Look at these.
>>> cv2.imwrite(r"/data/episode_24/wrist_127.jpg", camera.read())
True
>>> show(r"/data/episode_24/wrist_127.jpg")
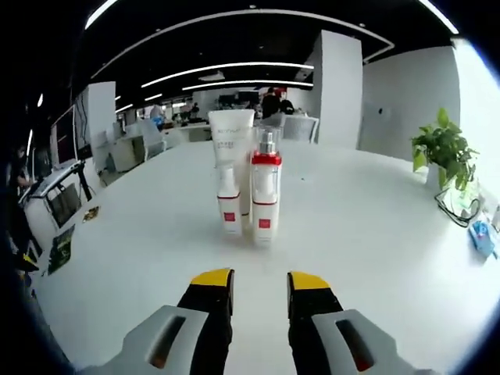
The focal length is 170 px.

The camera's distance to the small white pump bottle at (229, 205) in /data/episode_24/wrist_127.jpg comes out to 8.1 in.
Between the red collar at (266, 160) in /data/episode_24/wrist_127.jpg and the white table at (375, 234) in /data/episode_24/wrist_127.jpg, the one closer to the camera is the red collar.
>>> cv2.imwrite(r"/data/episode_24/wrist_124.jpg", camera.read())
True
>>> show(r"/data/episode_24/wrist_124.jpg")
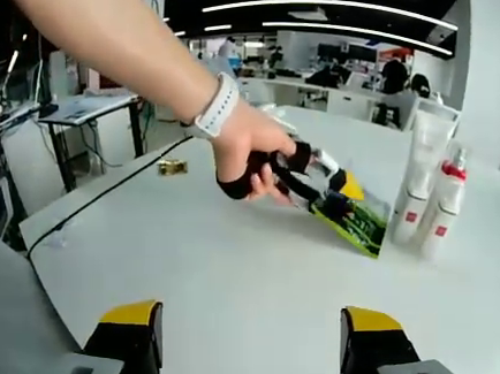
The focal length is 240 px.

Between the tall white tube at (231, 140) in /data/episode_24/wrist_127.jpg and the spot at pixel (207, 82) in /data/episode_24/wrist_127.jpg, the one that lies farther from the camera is the spot at pixel (207, 82) in /data/episode_24/wrist_127.jpg.
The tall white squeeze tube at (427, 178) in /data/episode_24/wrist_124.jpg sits 9.8 in from the camera.
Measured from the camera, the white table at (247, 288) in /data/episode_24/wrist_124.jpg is 9.6 in away.
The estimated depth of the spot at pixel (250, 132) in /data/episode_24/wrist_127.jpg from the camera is 7.7 in.
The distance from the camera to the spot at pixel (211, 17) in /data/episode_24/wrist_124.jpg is 188.8 in.
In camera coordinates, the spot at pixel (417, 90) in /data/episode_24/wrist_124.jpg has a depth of 62.5 in.
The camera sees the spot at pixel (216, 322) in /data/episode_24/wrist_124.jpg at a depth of 8.0 in.
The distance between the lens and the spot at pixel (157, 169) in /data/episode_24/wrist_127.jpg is 21.6 in.
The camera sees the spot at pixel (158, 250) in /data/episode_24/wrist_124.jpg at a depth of 11.2 in.
